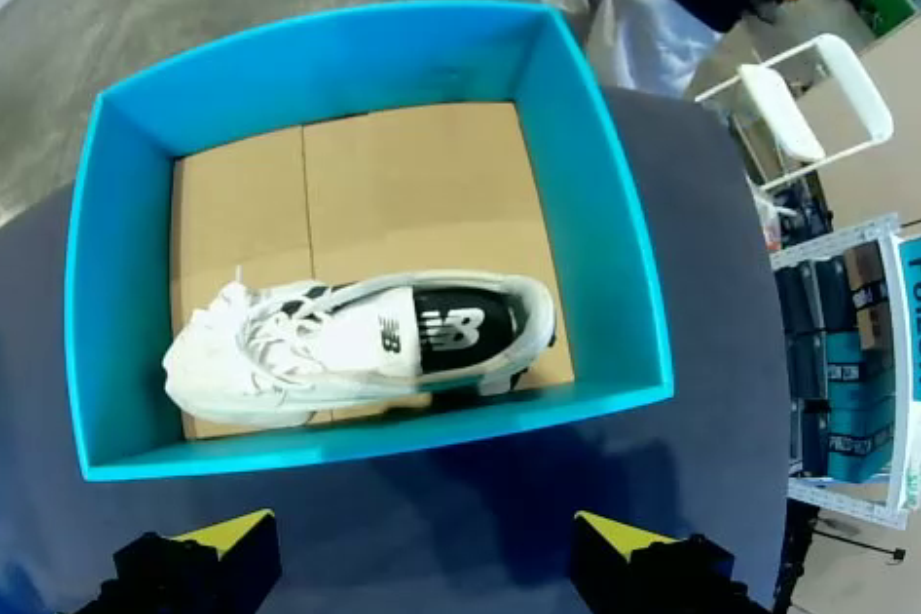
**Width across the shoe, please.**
7.4 centimeters

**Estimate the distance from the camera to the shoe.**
24.0 centimeters

